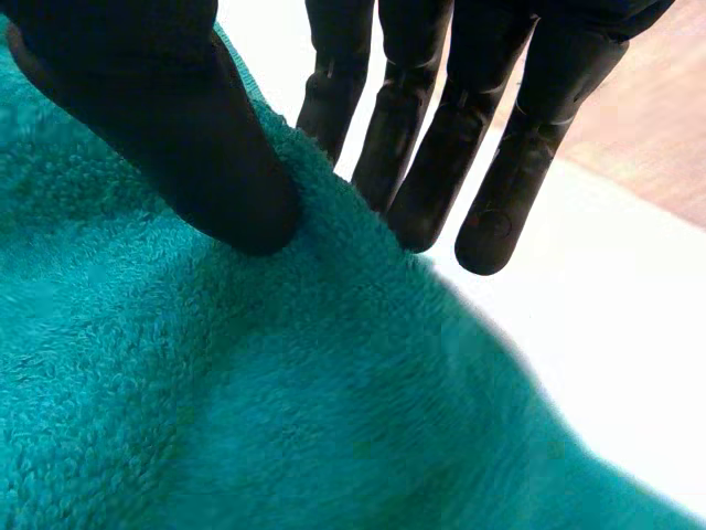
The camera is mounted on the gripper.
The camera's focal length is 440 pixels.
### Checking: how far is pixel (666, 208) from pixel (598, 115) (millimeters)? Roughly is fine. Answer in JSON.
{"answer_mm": 143}

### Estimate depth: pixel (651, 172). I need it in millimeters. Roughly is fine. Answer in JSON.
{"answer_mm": 506}

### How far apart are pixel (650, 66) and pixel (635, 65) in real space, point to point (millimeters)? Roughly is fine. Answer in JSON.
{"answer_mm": 16}

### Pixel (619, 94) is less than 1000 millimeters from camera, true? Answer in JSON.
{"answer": true}

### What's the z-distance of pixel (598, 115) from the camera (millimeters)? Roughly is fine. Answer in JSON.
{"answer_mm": 547}

